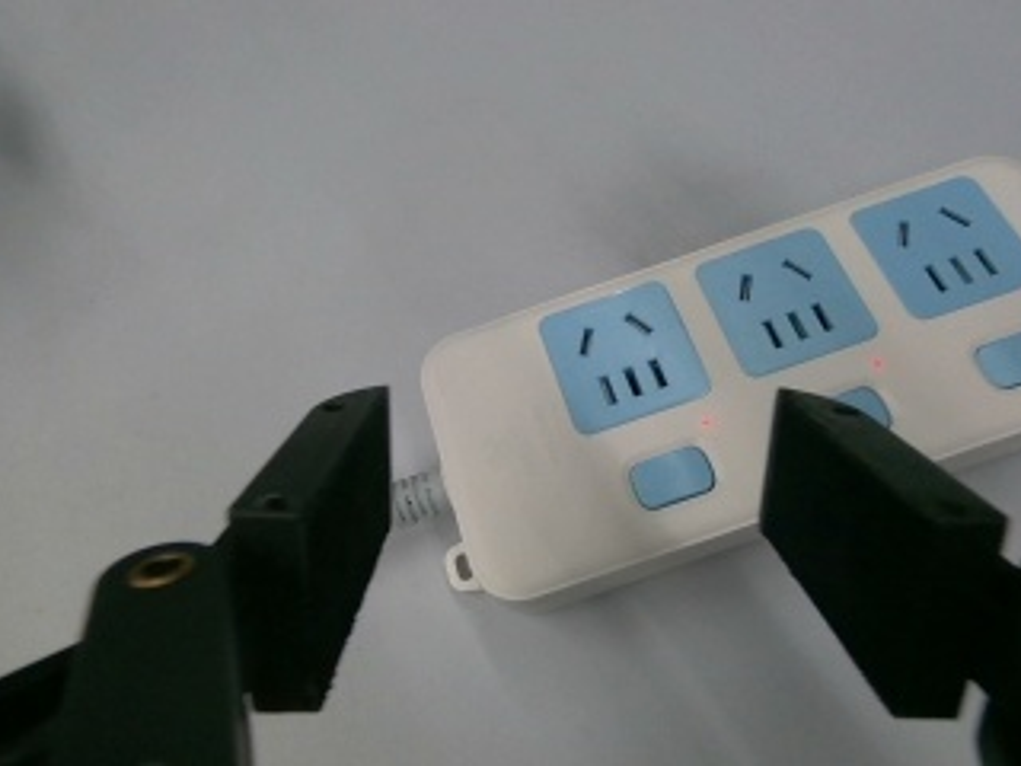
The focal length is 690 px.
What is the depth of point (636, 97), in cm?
24.0
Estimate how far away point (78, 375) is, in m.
0.232
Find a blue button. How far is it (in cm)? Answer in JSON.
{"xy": [671, 477], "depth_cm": 15.6}
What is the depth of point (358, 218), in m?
0.238
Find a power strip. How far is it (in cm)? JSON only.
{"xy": [930, 304], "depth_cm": 16.5}
